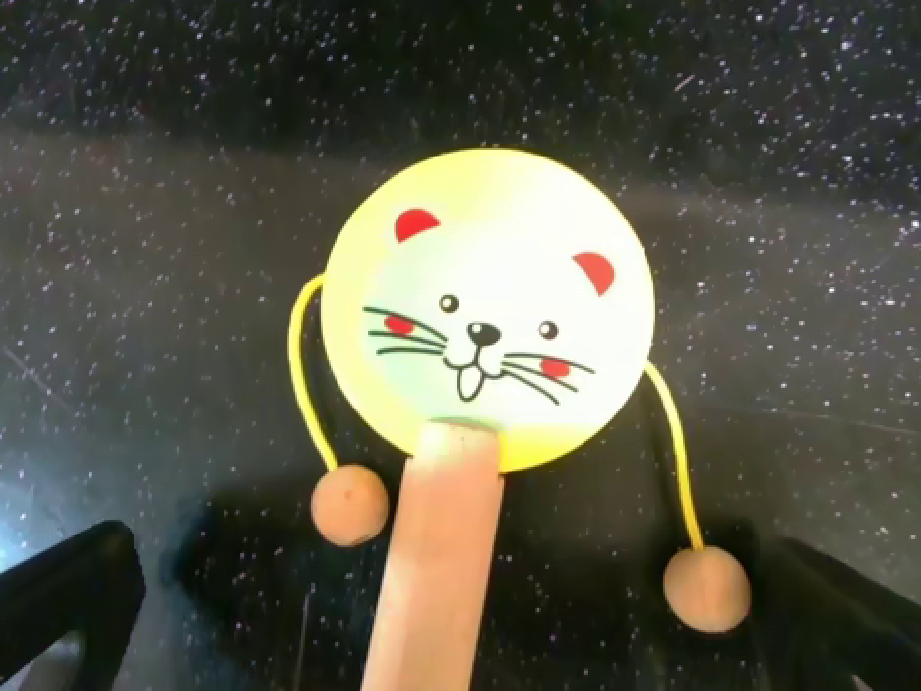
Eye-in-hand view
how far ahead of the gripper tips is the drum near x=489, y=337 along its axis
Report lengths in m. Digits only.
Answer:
0.011
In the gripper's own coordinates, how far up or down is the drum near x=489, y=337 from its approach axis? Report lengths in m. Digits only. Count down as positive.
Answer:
-0.030
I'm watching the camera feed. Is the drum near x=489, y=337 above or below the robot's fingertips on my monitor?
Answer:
above
